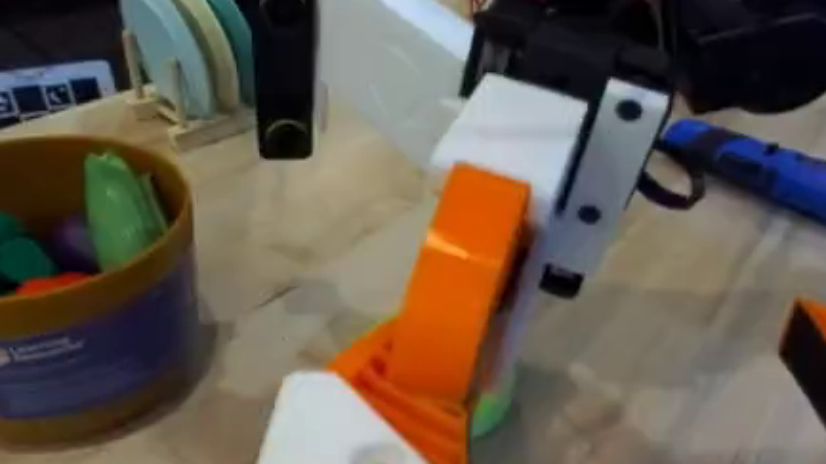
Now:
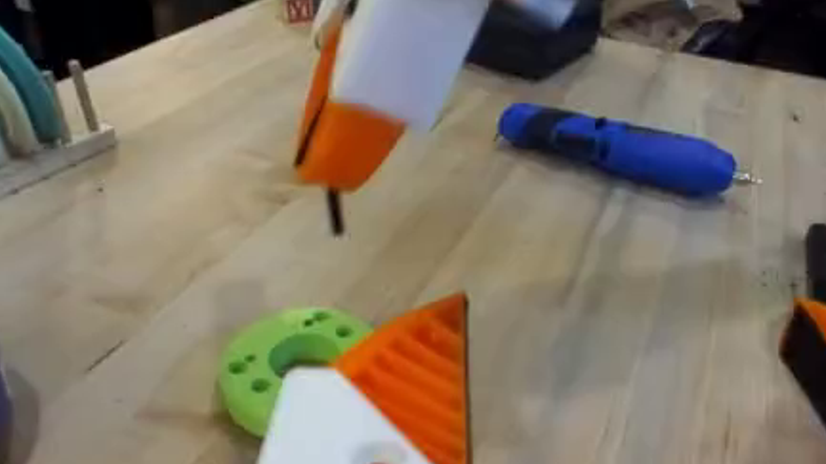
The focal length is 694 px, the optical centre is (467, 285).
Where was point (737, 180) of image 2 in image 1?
out of view
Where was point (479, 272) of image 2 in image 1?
[625, 278]
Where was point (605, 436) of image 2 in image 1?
[735, 460]
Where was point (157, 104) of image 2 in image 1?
hidden
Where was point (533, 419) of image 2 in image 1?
[662, 429]
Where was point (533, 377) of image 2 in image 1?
[667, 388]
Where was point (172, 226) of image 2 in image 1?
[344, 191]
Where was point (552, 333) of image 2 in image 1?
[692, 349]
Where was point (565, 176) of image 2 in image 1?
[725, 198]
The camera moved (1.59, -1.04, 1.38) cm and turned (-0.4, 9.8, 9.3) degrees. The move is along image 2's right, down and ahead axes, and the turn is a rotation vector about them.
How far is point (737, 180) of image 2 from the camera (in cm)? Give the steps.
Same point in image 1: out of view, so can't triangulate
Estimated depth ≈ 62.1 cm
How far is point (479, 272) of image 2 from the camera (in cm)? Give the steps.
Same point in image 1: (625, 278)
Lens distortion: small
With the camera's turn undone = (625, 278) rotated by (0.4, -9.8, -9.3) degrees = (501, 258)
Shift in x = 501 − 479 = 22 px
Pixels from centre = 501 − 467 = 34 px
Depth = (focal length × move right − pixels from centre × move ahead) ÷ shift = (694 × 1.59 − 34 × 1.38) ÷ 22 = (1103.46 − 46.92) ÷ 22 = 1056.54 ÷ 22 = 48.0 cm
